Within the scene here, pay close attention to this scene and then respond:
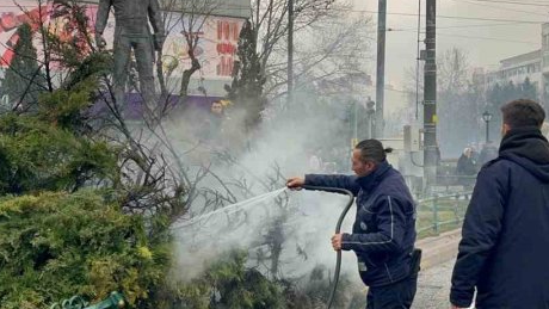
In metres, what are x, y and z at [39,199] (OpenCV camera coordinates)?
(-1.39, 0.27, 4.70)

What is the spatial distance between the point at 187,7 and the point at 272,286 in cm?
1261

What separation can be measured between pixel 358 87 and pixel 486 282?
32984 millimetres

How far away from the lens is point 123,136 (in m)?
7.02

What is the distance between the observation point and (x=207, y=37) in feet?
95.6

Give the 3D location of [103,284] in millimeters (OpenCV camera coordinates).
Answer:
(-920, 699, 4270)

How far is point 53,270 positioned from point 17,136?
1.30m

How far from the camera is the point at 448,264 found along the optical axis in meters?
12.2

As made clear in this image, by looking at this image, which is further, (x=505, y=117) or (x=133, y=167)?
(x=133, y=167)

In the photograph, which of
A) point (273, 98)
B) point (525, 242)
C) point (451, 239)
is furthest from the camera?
point (273, 98)

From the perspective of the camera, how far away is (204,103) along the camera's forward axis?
15.6 meters

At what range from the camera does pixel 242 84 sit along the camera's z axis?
39.0 ft

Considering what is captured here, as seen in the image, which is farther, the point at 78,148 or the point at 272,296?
the point at 272,296

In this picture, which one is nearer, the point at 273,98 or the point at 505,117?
the point at 505,117

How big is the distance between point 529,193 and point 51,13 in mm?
4674

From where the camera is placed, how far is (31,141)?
17.3 feet

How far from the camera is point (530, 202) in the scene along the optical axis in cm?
417

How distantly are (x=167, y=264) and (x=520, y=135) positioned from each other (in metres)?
2.10

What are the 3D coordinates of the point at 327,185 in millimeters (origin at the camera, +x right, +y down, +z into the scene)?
(366, 216, 5602)

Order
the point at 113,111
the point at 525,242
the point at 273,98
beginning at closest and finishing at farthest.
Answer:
the point at 525,242 < the point at 113,111 < the point at 273,98

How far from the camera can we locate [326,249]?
7929 mm

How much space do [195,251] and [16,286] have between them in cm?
127

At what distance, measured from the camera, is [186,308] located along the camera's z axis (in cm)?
499
